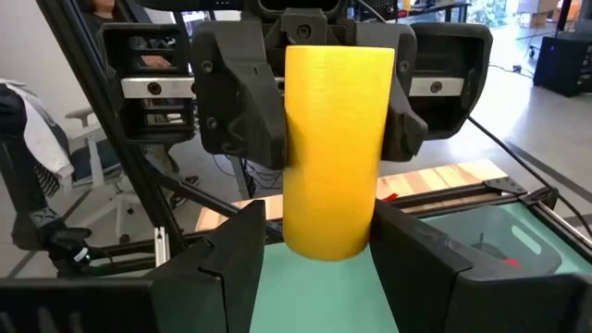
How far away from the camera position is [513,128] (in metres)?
2.52

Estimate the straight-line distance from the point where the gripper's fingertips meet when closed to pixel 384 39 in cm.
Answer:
7.3

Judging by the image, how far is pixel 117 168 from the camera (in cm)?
199.9

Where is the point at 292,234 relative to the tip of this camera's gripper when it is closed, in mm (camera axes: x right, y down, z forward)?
(-11, 3, -14)

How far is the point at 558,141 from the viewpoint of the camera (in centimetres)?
224.8

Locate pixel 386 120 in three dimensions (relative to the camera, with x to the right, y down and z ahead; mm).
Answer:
(25, -12, 82)

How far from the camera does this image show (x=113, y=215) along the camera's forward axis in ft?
7.56

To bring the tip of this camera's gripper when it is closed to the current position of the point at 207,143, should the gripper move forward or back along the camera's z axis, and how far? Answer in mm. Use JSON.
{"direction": "forward", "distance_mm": 21}

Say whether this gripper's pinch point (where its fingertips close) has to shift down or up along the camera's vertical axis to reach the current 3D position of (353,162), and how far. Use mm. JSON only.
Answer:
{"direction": "up", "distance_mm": 19}

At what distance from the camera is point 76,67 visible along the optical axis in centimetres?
43.1

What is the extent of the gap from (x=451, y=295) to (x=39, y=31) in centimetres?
376.8

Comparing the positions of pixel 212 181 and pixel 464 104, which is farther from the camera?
pixel 212 181

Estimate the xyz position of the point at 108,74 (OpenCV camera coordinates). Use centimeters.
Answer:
(-8.3, -4.1, 13.3)

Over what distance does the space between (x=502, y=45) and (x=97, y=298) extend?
529.9 centimetres

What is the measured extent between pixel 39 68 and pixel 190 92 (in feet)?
11.71

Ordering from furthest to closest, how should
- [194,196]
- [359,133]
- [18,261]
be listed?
[18,261] → [194,196] → [359,133]

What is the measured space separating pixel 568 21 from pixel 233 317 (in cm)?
485.9

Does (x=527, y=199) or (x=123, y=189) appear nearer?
(x=527, y=199)

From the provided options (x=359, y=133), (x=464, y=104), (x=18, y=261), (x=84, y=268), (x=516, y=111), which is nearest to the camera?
(x=359, y=133)

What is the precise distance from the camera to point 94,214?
2.23 metres

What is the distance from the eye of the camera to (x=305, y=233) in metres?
0.09

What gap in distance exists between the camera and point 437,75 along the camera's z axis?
0.500 feet

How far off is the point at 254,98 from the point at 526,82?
4.21 m

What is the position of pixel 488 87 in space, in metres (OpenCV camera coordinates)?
(2.169, -0.868, 3.321)

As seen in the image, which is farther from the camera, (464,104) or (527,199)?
(527,199)

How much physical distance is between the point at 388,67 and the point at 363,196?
0.117ft

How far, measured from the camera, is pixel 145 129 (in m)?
0.15
